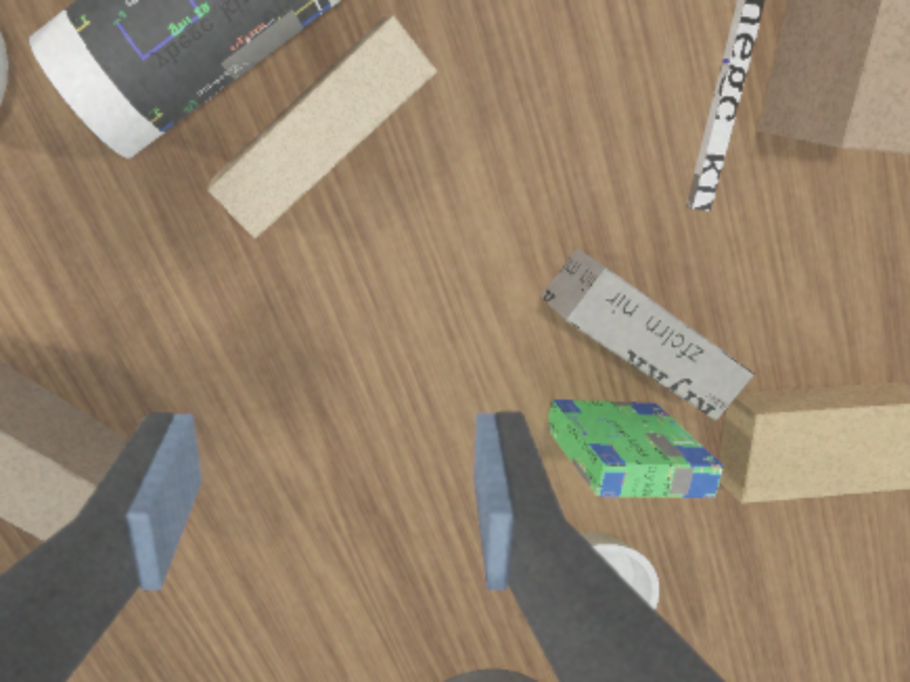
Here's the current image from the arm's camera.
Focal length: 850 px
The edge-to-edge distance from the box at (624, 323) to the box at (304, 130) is 0.099 meters.
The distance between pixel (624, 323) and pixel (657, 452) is 0.055 meters.
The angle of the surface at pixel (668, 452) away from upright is 0 degrees.
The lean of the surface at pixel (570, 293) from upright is 1 degree.
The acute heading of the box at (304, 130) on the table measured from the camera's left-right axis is 39 degrees.
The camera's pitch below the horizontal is 67 degrees.
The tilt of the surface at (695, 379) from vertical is 90 degrees.
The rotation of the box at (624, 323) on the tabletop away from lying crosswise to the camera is 36 degrees.
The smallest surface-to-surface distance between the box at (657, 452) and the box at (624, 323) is 0.011 meters.
